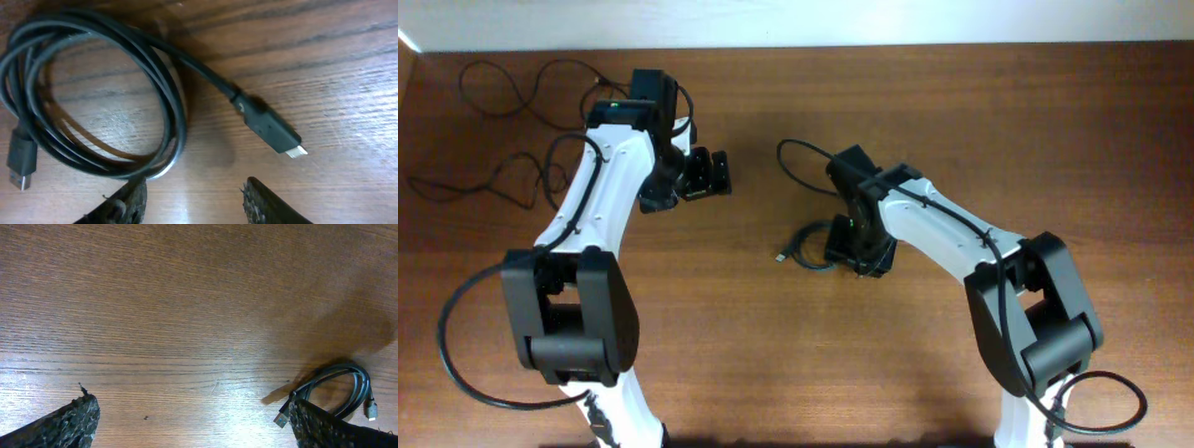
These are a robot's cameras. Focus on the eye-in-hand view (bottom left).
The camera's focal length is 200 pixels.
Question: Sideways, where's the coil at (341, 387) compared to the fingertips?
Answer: right: 17.4cm

